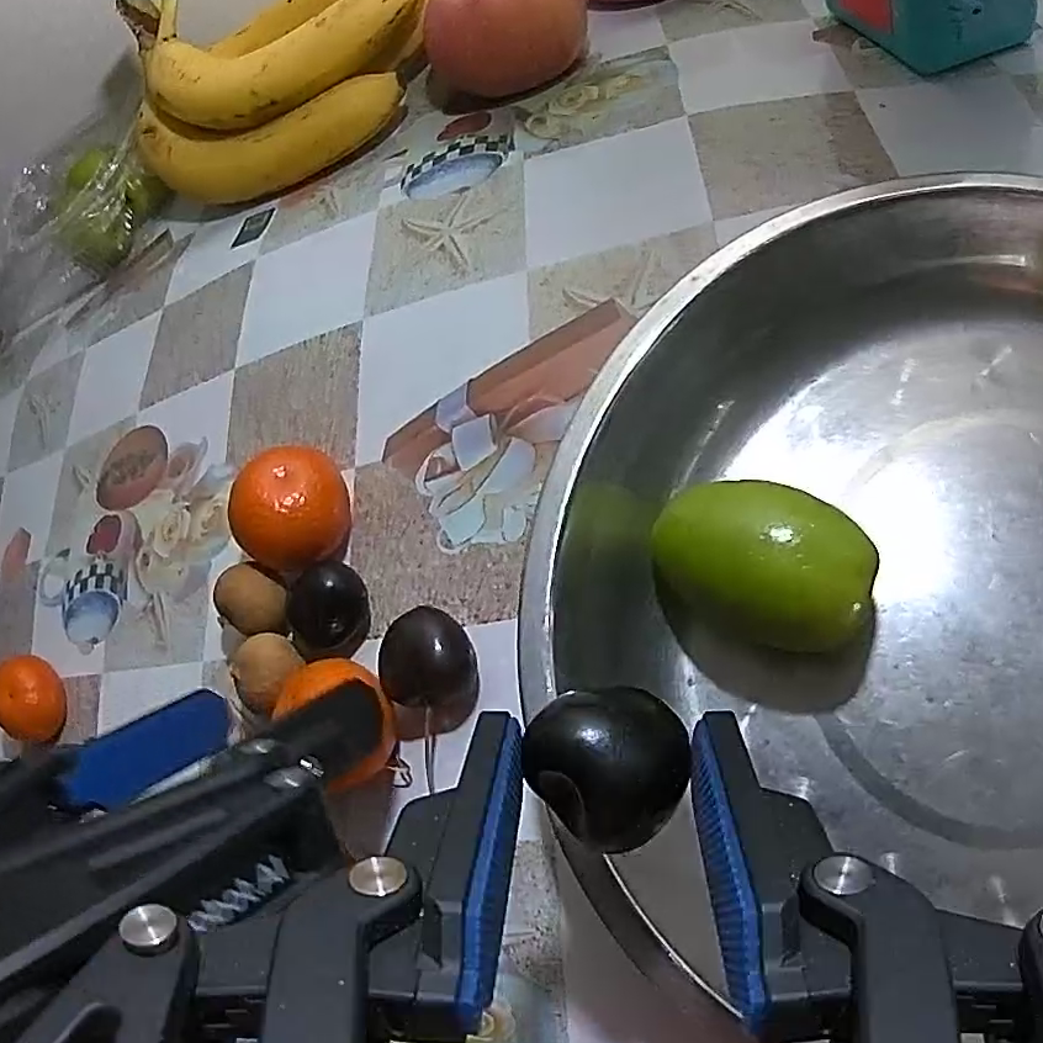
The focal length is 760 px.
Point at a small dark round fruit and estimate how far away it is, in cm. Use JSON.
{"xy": [608, 769], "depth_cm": 11.7}
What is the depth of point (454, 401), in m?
0.244
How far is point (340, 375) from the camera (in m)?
0.266
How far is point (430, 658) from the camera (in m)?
0.195
